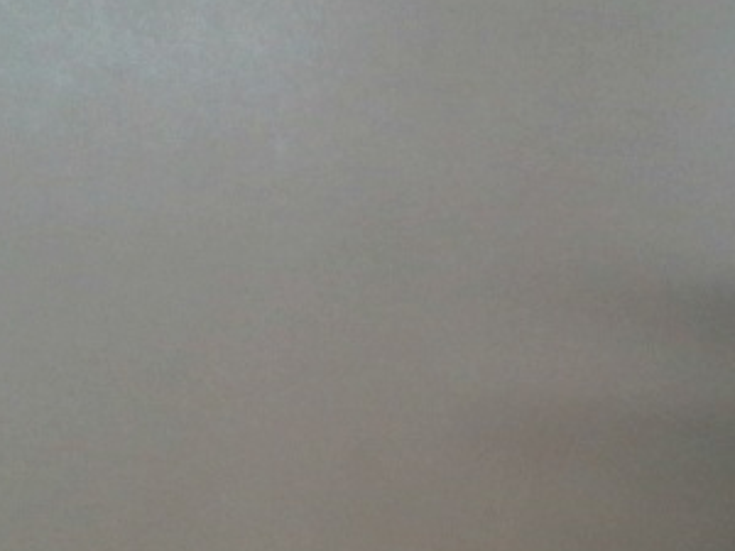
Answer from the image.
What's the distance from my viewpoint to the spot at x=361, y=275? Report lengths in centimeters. 61.7 centimetres
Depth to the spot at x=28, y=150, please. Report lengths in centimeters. 62.0 centimetres
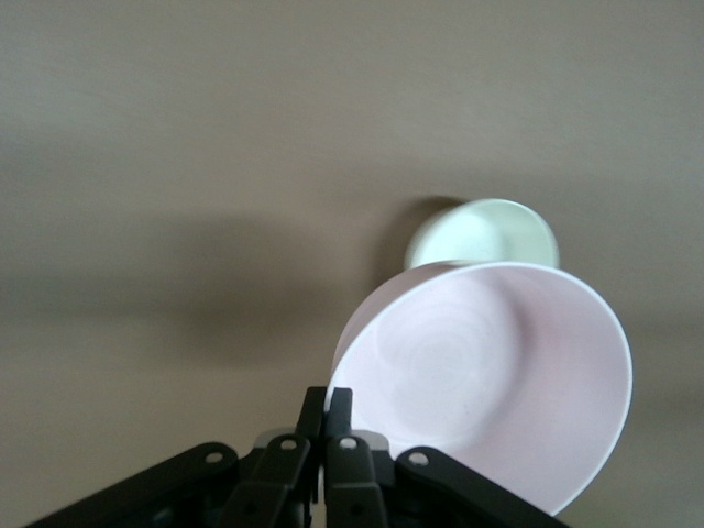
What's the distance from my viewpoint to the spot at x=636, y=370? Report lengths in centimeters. 43.6 centimetres
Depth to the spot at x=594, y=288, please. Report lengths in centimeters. 39.7 centimetres
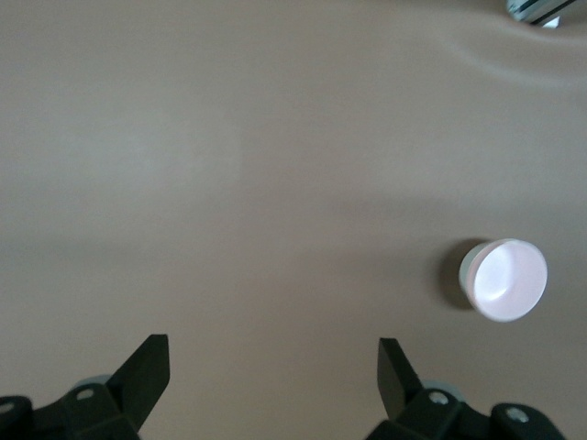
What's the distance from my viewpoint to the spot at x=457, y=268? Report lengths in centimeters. 56.7 centimetres
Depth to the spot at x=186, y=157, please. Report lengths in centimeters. 52.6 centimetres
